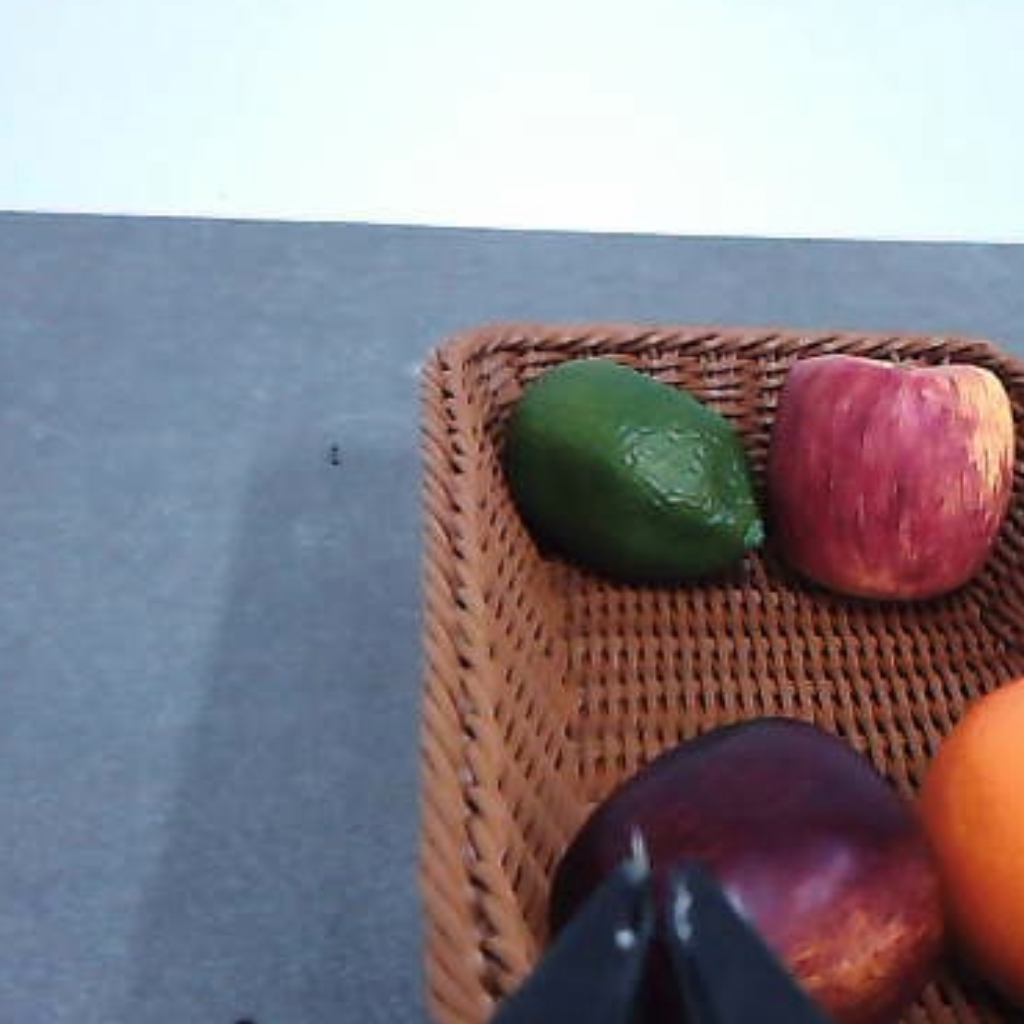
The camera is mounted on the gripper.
Explaining to a person looking back at the camera: is the red apple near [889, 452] on their left or right relative to the green avocado?
left

If a visual-servo error is the green avocado's pixel position minus the red apple's, does the x part of that error point right or left?
left

